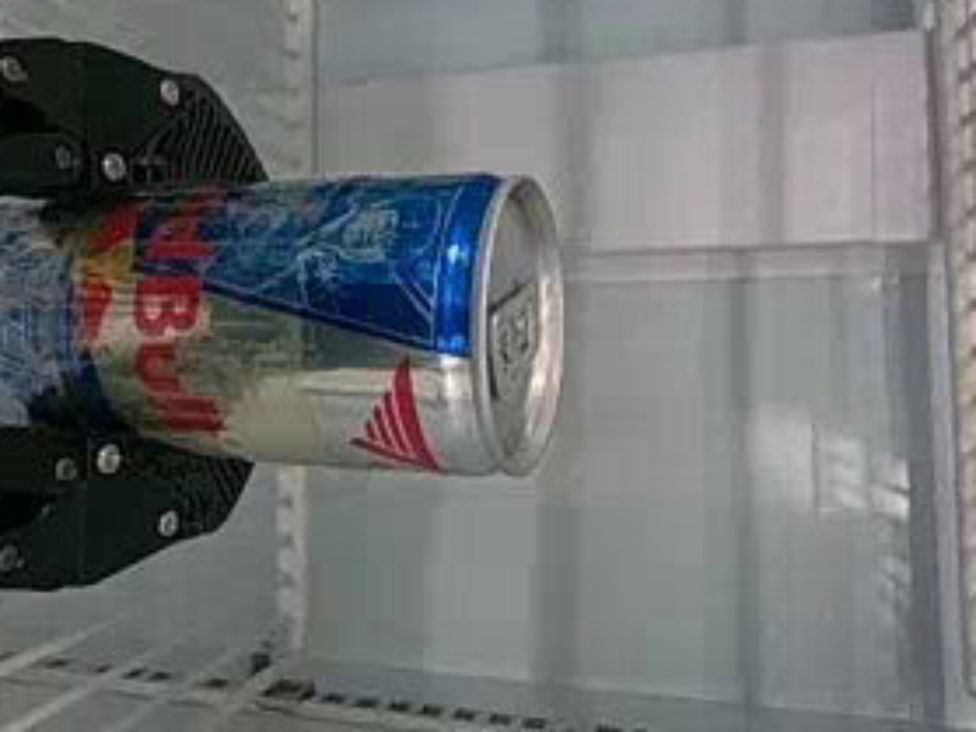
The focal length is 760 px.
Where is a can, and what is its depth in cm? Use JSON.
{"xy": [316, 320], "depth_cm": 12.3}
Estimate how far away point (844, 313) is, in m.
0.31
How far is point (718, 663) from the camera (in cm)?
31.4
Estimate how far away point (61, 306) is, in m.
0.14
